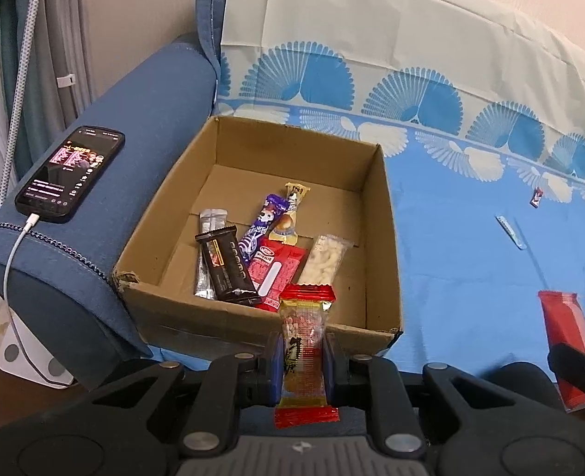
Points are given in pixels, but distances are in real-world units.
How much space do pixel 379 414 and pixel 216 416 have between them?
36mm

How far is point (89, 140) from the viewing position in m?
0.37

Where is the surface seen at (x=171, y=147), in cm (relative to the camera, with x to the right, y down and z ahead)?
(-18.3, -13.7, 48.5)

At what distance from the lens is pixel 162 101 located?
52.1 centimetres

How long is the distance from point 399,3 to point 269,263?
2.249 ft

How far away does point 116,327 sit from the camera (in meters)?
0.31

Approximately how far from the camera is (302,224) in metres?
0.53

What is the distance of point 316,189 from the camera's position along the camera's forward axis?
594 mm

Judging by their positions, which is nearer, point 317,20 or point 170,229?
point 170,229

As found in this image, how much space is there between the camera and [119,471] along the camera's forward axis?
0.04 metres

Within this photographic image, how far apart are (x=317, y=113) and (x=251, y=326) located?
25.47 inches

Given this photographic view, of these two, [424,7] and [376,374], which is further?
[424,7]

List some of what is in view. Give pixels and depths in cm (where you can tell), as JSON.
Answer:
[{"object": "phone", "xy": [70, 170], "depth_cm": 32.9}, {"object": "open cardboard box", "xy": [262, 332]}]

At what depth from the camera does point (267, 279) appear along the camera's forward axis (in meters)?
0.44

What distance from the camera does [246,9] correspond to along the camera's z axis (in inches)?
26.08

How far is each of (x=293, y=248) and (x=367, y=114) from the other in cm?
50.6

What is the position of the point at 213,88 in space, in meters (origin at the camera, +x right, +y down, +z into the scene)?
(-0.179, -0.338, 0.710)

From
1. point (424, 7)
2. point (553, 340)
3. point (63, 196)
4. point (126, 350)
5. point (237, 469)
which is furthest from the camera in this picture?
point (424, 7)
